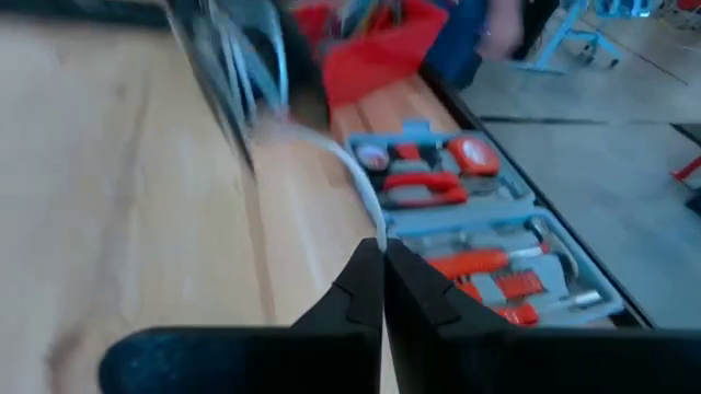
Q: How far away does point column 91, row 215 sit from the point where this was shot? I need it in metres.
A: 0.28 metres.
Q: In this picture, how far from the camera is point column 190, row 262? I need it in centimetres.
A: 27 centimetres.
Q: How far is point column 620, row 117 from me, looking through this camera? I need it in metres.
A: 2.64 metres.
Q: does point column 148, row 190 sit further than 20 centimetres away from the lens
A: Yes.
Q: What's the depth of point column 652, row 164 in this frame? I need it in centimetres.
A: 225 centimetres.
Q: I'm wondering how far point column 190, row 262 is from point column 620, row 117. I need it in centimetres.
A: 326 centimetres.
